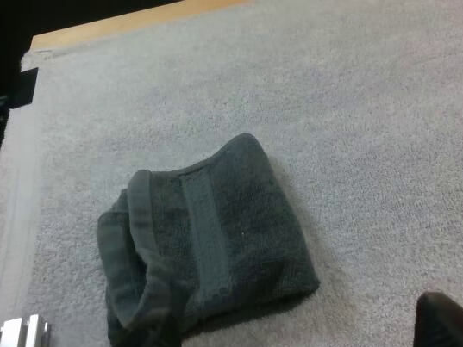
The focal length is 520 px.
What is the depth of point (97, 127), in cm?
51.6
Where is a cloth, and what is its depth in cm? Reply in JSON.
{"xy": [200, 240], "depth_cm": 37.5}
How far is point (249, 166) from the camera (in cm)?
41.3
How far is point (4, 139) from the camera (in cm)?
52.8
